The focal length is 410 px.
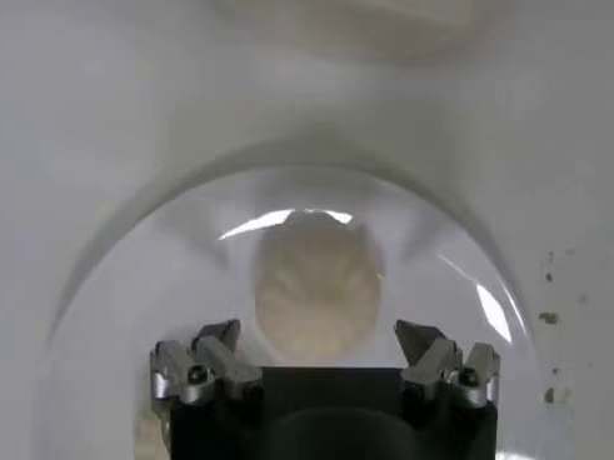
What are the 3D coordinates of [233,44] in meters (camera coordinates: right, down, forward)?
(-0.050, -0.126, 0.276)

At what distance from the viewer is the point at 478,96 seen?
0.299 metres

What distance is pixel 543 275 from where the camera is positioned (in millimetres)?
302

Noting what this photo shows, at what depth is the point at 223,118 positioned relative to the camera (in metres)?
0.274

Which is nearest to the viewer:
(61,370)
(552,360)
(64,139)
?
(61,370)

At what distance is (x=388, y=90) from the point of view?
0.290 metres

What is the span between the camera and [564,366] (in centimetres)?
30.3

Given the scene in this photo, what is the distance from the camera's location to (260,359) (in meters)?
0.268

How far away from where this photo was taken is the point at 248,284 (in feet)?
0.873

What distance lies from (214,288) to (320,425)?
14.8 cm

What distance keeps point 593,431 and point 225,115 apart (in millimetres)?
351

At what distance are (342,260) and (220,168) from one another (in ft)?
0.333

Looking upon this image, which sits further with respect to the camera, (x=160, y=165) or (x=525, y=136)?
(x=525, y=136)

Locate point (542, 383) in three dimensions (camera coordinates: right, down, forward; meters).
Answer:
(0.172, 0.112, 0.300)

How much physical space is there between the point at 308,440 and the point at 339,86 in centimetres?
23.1

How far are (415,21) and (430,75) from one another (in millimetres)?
40

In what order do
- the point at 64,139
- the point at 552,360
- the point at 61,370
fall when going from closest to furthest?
the point at 61,370
the point at 64,139
the point at 552,360

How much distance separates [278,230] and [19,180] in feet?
0.552

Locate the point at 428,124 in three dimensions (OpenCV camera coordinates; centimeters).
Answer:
(8.6, -7.5, 29.3)

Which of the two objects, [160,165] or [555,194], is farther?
[555,194]

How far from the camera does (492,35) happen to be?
302mm

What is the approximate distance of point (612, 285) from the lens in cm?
30.9
